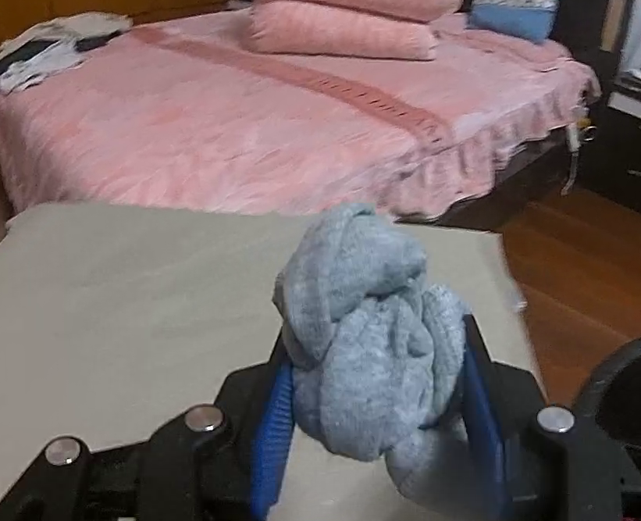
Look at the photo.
closest to lens, the point at (44,158) or the point at (319,309): the point at (319,309)
closer one (the point at (387,150), the point at (263,315)): the point at (263,315)
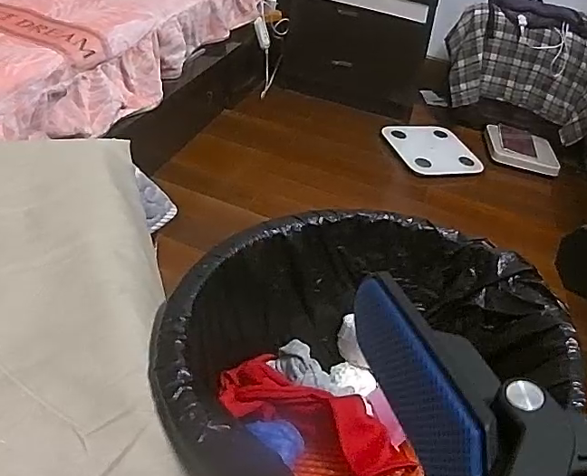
closest to lens, the point at (533,196) or the point at (169,270): the point at (169,270)
closer one (the point at (46,128), the point at (171,173)): the point at (46,128)
